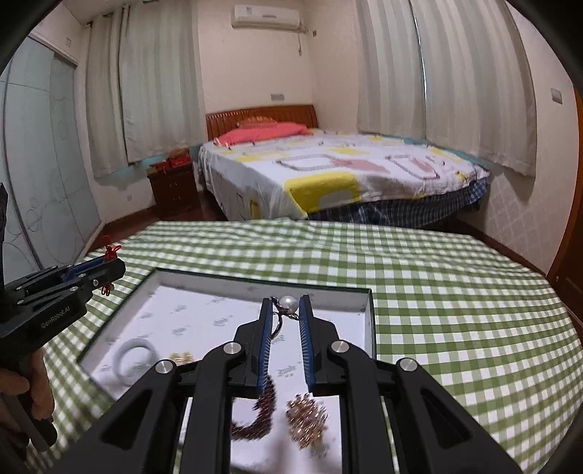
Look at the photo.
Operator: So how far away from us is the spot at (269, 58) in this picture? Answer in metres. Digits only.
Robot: 1.96
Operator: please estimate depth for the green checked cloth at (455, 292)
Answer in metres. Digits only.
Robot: 0.26
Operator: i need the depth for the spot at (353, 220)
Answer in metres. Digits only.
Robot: 0.61
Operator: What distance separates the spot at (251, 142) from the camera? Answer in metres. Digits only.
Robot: 1.85
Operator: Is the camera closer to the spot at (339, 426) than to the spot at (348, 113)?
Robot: Yes.
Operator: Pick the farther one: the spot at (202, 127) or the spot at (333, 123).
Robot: spot at (333, 123)
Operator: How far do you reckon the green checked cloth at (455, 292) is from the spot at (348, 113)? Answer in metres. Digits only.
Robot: 2.38
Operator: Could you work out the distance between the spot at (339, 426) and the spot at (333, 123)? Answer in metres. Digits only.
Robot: 2.75
